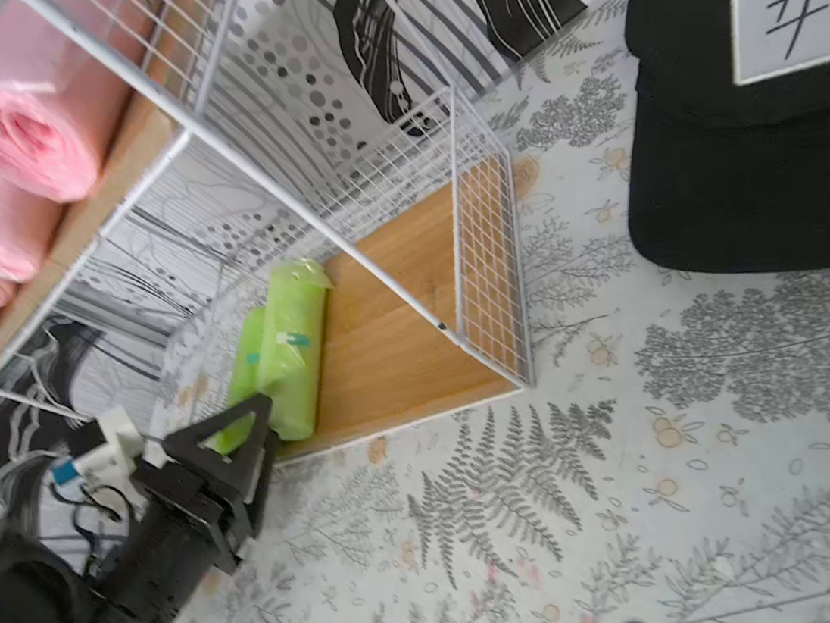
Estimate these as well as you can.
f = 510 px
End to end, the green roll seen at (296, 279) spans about 16.3 centimetres.
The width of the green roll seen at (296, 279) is 5.2 centimetres.
